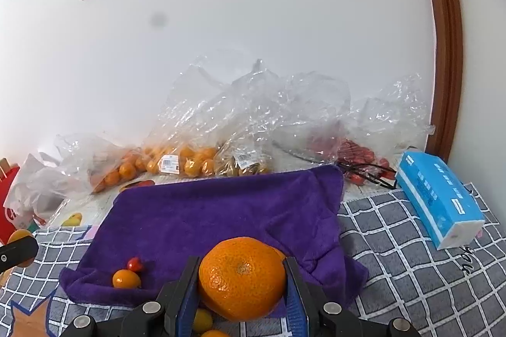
Which side of centre, right or left, is the only one the red cherry tomato at x=133, y=264 is absent from? Answer: Right
If a curtain were drawn across the photo starting from the left edge, would the towel at x=165, y=224 be hidden before the centre is? Answer: Yes
